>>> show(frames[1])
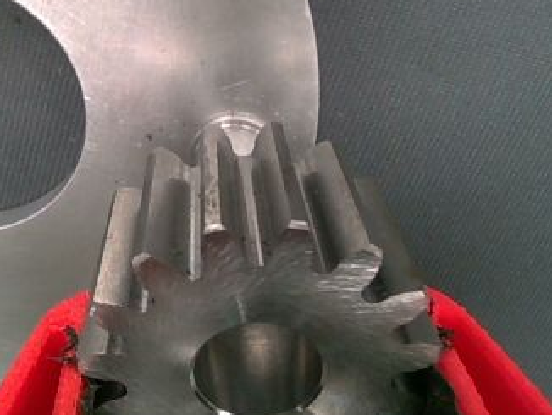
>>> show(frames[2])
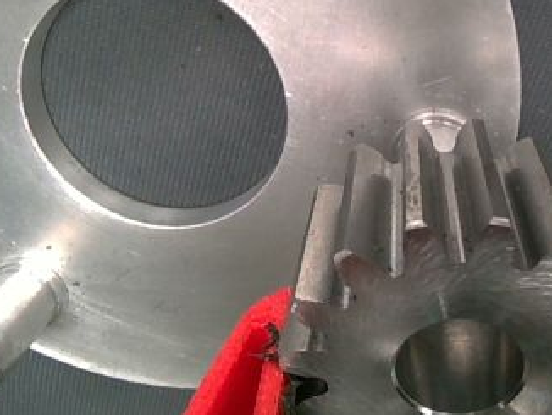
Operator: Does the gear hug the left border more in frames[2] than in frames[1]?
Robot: No.
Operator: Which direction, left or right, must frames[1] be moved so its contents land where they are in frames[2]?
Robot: Right.
